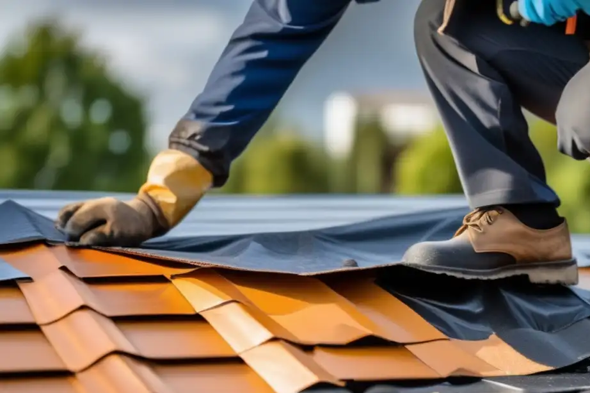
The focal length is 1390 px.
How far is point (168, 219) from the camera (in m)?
2.335
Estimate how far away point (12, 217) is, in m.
2.379
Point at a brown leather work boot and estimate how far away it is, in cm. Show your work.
Pixel: (500, 249)
Opposite edges: (409, 248), (571, 252)
Apparent span = sqrt((571 - 409)^2 + (252 - 248)^2) = 162 px
True span ≈ 26.7 cm
Depth = focal length * true span / apparent span = 1390 * 26.7 / 162 = 229.1 cm
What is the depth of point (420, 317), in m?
2.140
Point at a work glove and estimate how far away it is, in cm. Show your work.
Pixel: (143, 209)
Opposite edges: (66, 239), (210, 172)
Apparent span = sqrt((210 - 66)^2 + (239 - 172)^2) = 159 px
True span ≈ 26.2 cm
Depth = focal length * true span / apparent span = 1390 * 26.2 / 159 = 229.0 cm
